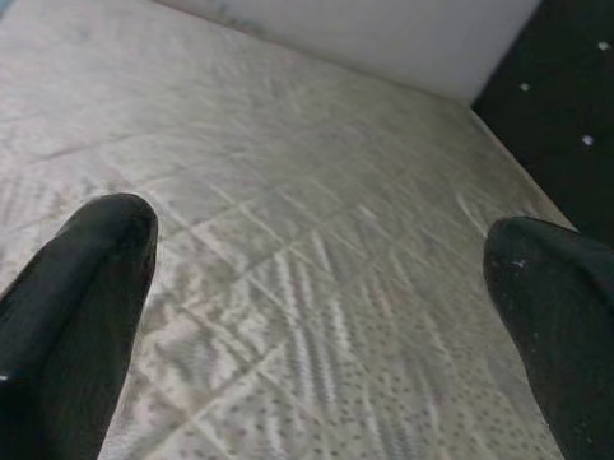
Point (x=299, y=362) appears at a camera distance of 58.0 centimetres.
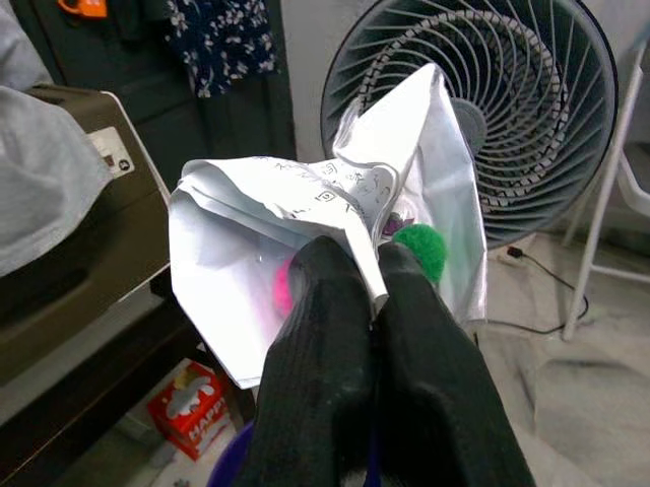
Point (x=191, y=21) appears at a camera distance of 93.6 centimetres.
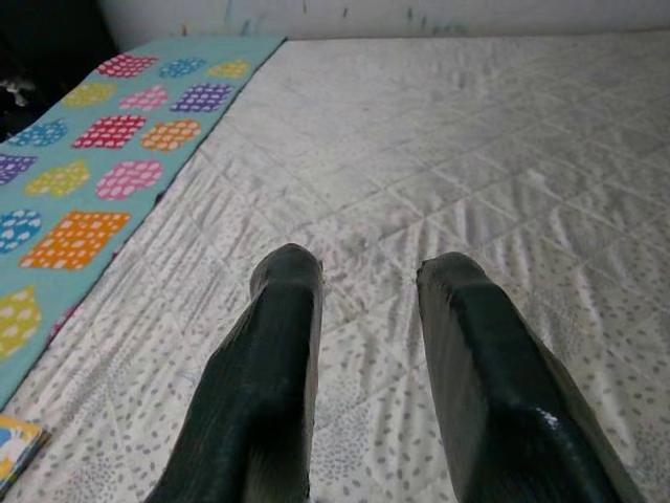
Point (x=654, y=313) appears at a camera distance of 49.3 centimetres.
